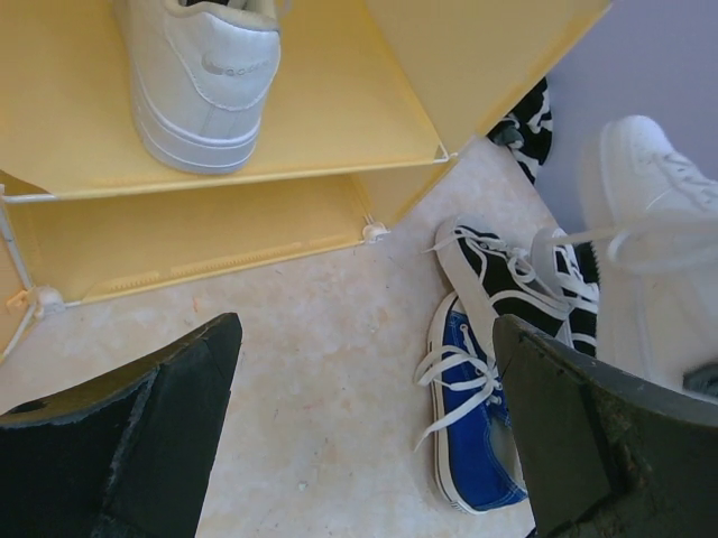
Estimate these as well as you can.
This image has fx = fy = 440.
Tell me how far the end effector's fingertips are from the blue sneaker at x=479, y=479. Use cm.
Answer:
31.6cm.
Along the approach axis only, how far from the fingertips to the black-and-white shoe at x=491, y=275 (cm)?
Answer:
22.2cm.
Determine the left-right offset of the black-and-white shoe at x=491, y=275 from the fingertips. Use cm.
Answer:
13.5cm to the right.
